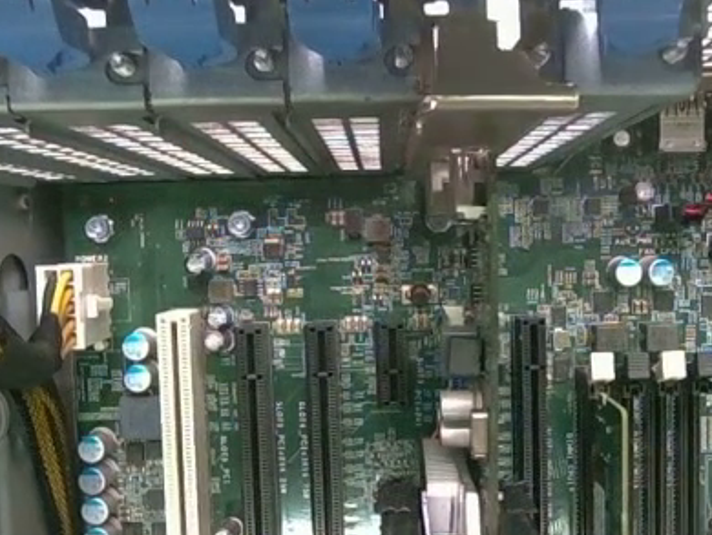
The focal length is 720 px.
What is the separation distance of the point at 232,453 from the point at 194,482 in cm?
1.5

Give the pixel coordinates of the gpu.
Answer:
(450, 519)

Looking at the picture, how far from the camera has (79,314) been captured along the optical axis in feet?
0.640

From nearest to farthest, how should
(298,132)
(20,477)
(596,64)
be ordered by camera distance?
(596,64) → (298,132) → (20,477)

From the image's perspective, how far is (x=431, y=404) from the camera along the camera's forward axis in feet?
0.706

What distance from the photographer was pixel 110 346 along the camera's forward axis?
0.219 meters

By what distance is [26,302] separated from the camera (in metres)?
0.212

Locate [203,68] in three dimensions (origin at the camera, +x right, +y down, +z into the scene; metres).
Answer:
(-0.022, -0.029, 0.106)

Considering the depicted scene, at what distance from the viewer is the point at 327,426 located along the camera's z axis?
0.217 metres

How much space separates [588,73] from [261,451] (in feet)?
0.503

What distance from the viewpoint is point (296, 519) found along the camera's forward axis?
0.217 m

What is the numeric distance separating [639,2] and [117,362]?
178mm

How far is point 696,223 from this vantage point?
20.7 cm

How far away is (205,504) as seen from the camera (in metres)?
0.212

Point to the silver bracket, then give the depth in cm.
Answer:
(462, 108), 11.0 cm

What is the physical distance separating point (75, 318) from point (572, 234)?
142 millimetres

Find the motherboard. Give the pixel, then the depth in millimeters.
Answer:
[709,289], 211 millimeters

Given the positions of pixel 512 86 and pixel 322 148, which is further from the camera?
pixel 322 148

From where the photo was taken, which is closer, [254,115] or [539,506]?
[254,115]

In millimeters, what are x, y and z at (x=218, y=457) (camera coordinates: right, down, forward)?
(-41, 57, 218)

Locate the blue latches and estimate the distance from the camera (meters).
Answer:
[181, 13], 0.095 meters
